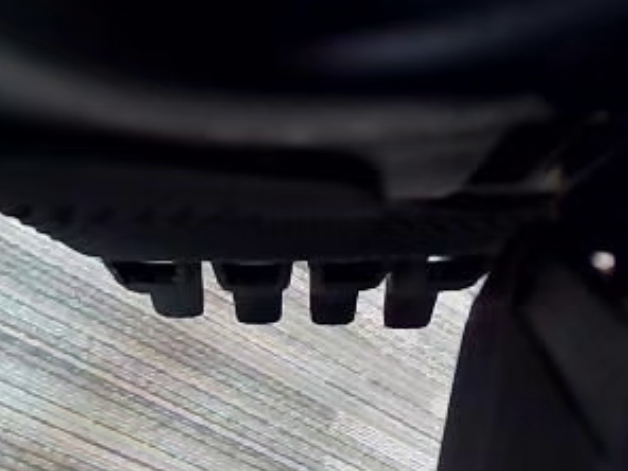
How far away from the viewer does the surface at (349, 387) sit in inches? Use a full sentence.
The z-distance from the camera to the surface at (349, 387) is 20.9 inches.
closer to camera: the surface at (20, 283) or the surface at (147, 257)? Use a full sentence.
In the depth comparison of the surface at (20, 283) and the surface at (147, 257), the closer one is the surface at (147, 257).
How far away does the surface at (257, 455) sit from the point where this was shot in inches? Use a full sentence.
Seen from the camera, the surface at (257, 455) lies at a depth of 18.5 inches.
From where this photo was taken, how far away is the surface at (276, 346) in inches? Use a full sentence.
The camera sees the surface at (276, 346) at a depth of 20.3 inches.
